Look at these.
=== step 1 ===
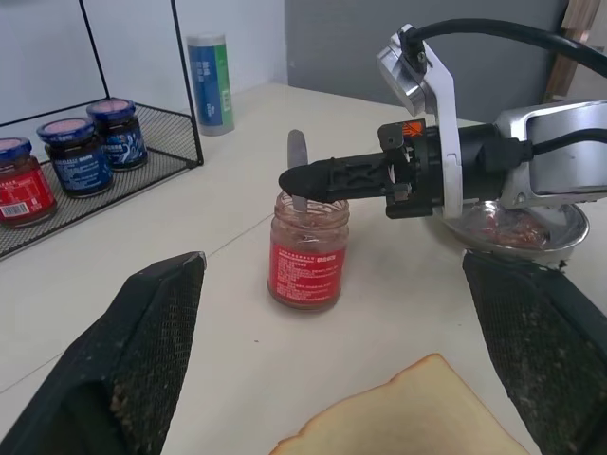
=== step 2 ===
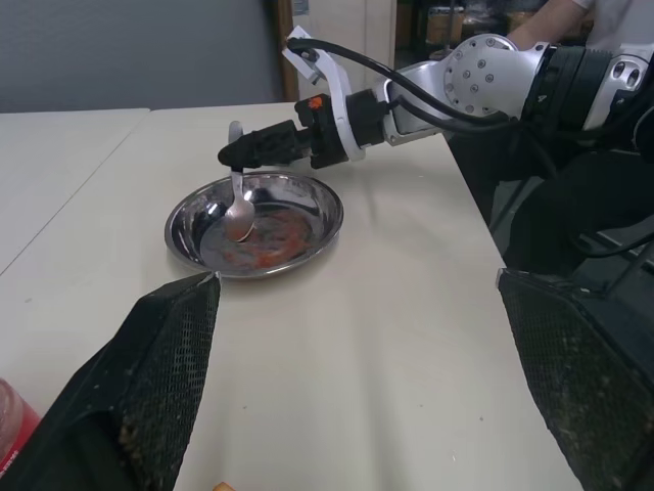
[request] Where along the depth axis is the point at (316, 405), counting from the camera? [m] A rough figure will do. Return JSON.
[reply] {"answer_m": 0.23}
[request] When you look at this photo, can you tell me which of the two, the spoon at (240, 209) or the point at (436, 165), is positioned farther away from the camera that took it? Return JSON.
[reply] {"answer": "point at (436, 165)"}
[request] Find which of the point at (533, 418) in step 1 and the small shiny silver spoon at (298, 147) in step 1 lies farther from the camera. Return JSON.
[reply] {"answer": "small shiny silver spoon at (298, 147) in step 1"}
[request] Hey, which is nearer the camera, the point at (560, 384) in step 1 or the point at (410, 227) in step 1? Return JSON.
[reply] {"answer": "point at (560, 384) in step 1"}
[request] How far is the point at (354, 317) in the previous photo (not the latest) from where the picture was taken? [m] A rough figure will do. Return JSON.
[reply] {"answer_m": 0.28}
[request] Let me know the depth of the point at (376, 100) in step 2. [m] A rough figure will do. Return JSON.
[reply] {"answer_m": 0.34}
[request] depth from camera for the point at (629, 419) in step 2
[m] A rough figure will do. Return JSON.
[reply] {"answer_m": 0.06}
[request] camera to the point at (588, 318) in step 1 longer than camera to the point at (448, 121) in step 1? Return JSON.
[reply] {"answer": false}
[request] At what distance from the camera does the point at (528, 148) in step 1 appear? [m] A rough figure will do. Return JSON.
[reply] {"answer_m": 0.20}
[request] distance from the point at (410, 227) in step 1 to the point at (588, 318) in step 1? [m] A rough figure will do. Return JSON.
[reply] {"answer_m": 0.32}
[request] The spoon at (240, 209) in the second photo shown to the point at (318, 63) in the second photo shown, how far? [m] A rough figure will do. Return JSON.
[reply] {"answer_m": 0.14}
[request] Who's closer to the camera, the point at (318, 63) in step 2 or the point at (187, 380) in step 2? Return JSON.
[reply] {"answer": "point at (187, 380) in step 2"}
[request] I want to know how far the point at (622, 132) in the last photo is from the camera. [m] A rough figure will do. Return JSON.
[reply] {"answer_m": 0.27}
